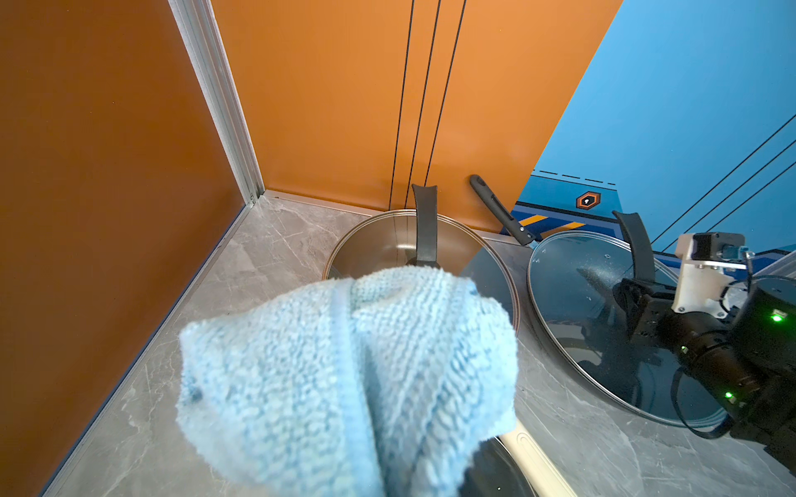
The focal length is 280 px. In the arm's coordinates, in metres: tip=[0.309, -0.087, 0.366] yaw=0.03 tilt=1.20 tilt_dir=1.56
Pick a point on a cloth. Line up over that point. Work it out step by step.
Cloth: at (349, 389)
Spot straight below the gripper: (355, 481)
Offset right in the image ≈ -0.014 m
Offset up in the image ≈ -0.007 m (measured in the arm's xy plane; from this camera angle, the point appears above the landing spot)
Image right, in the arm's axes = (cos(yaw), sin(yaw)) = (cos(0.03), sin(0.03)) = (1.000, 0.030)
Image up, in the arm's axes = (-sin(yaw), cos(yaw)) = (-0.030, 1.000)
Move = offset right × image right + offset up × image up = -0.014 × (1.000, 0.030) + (-0.007) × (-0.030, 1.000) = (-0.014, -0.007) m
New position = tip + move = (0.309, -0.087) + (-0.014, -0.007) = (0.295, -0.094) m
Distance to move = √((-0.014)² + (-0.007)²) = 0.016 m
Lined up to begin with (within 0.02 m)? 0.016 < 0.02, so yes
